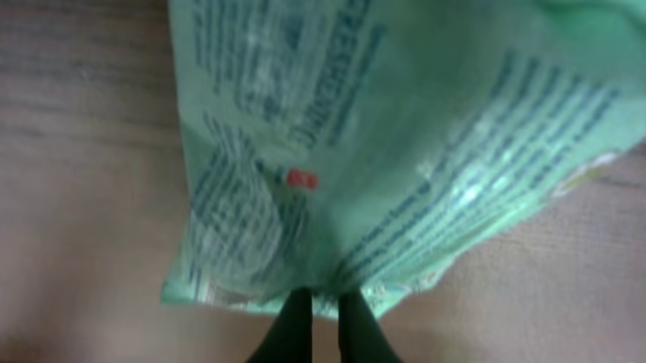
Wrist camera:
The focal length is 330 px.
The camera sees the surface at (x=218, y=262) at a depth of 11.1cm.
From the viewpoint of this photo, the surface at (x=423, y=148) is 7.5cm away.
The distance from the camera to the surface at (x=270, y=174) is 8.7cm.
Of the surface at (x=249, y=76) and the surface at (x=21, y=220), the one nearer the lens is the surface at (x=249, y=76).
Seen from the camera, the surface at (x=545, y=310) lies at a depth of 12.3cm.
